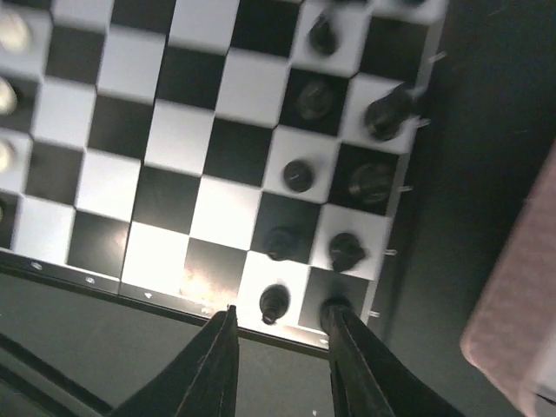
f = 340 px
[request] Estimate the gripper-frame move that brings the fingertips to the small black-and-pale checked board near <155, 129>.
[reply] left 6.6 cm, up 3.3 cm, forward 10.1 cm
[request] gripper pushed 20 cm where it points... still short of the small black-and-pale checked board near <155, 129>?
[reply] no
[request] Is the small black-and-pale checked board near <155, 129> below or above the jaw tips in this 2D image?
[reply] above
